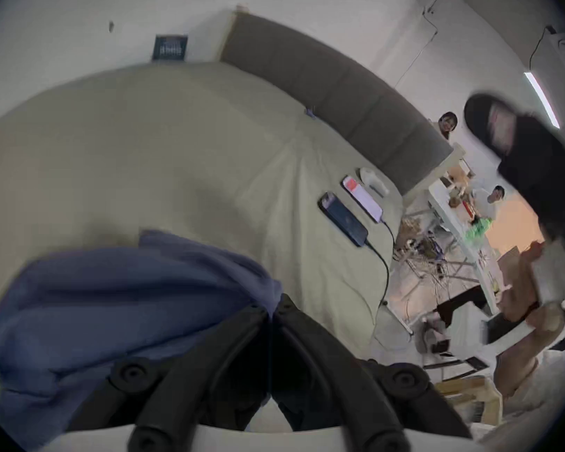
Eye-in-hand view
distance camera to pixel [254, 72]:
27.4in.
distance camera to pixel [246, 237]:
12.0in.
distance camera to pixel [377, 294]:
15.7in.
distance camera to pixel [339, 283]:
14.0in.
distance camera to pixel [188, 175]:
12.2in.
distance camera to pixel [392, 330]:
49.3in.
